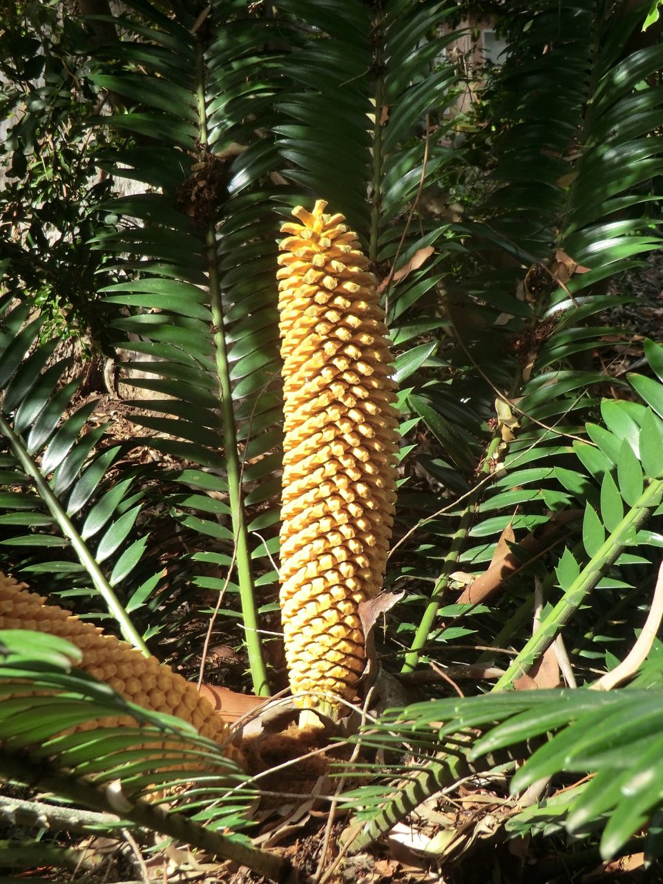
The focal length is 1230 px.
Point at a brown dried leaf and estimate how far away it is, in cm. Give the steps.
Pixel: (409, 267)
Opposite edges: (378, 290), (433, 248)
Size in pixels = sqrt((433 - 378)^2 + (290 - 248)^2) = 69 px
Physical size ≈ 7.6 cm
Depth = focal length * physical size / size in pixels = 1230 * 7.6 / 69 = 135.5 cm
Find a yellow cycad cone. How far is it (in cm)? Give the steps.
Pixel: (331, 454)
Opposite edges: (324, 204), (331, 713)
Size in pixels = sqrt((331 - 324)^2 + (713 - 204)^2) = 509 px
Physical size ≈ 48.3 cm
Depth = focal length * physical size / size in pixels = 1230 * 48.3 / 509 = 116.7 cm
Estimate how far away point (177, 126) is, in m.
1.470
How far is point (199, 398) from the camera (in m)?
1.444
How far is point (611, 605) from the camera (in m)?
1.466
